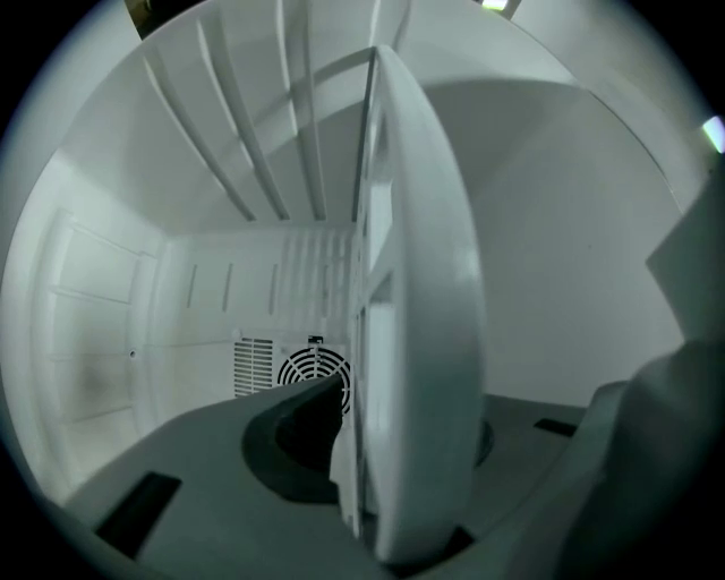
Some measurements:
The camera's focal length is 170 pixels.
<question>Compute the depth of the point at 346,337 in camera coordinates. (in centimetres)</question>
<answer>17.7 centimetres</answer>
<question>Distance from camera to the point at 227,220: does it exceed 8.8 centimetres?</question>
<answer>yes</answer>
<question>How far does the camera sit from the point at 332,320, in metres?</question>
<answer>0.179 metres</answer>
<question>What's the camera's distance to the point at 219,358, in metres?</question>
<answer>0.165 metres</answer>
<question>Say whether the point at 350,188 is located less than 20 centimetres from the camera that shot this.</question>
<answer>yes</answer>
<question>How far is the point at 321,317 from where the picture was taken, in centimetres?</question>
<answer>17.9 centimetres</answer>
